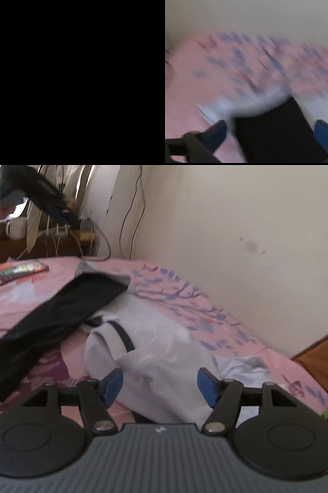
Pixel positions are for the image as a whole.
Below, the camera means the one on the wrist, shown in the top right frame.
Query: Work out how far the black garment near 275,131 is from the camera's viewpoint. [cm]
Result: 25.8
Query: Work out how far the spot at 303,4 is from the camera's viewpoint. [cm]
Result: 44.8
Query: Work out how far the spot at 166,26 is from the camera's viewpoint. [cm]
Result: 54.6
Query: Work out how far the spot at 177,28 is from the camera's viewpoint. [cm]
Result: 55.2
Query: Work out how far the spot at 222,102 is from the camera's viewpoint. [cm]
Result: 30.7
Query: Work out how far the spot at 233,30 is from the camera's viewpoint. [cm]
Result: 53.9
